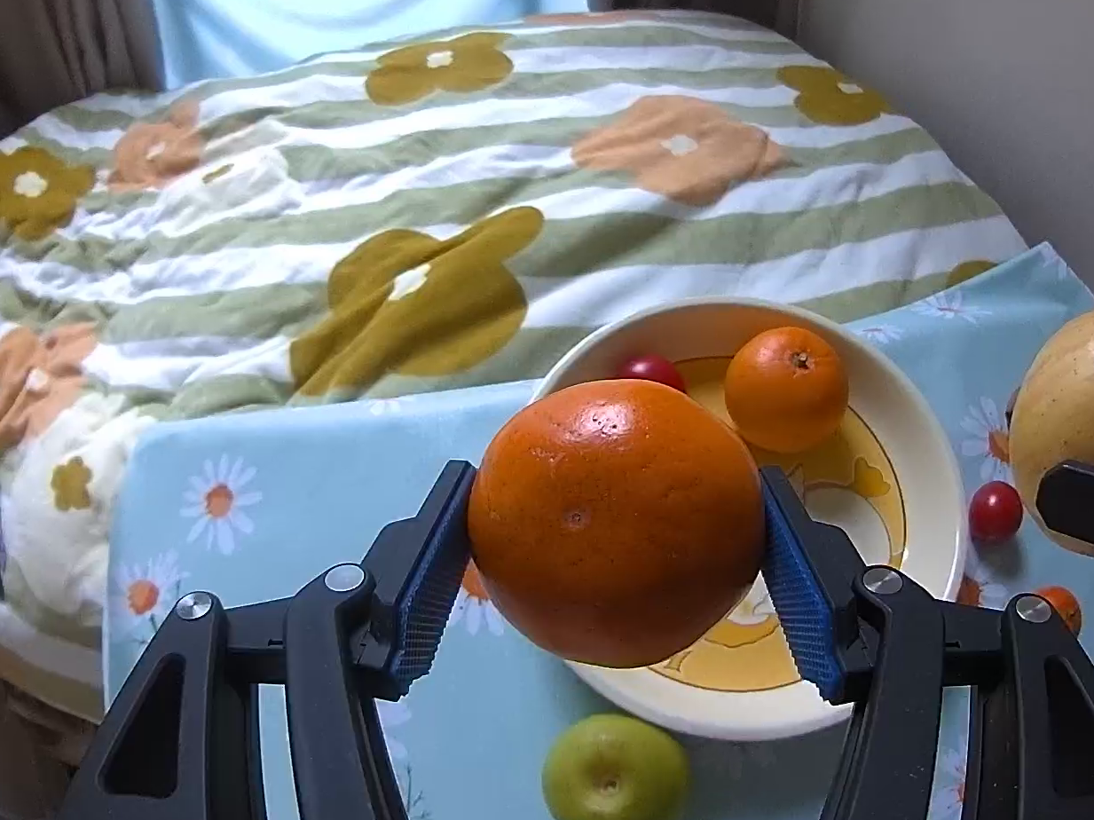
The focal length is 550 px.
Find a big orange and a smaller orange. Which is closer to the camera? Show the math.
Big orange: pixel (617, 504), depth ≈ 8.8 cm
Smaller orange: pixel (784, 388), depth ≈ 22.2 cm
Depths: 8.8 < 22.2
Closer to the camera: big orange
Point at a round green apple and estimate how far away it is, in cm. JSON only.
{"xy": [611, 776], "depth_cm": 12.9}
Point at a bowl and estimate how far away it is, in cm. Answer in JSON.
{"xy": [883, 480], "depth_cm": 23.8}
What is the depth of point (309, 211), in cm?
63.5
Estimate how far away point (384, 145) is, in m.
0.71
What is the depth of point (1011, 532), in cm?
20.7
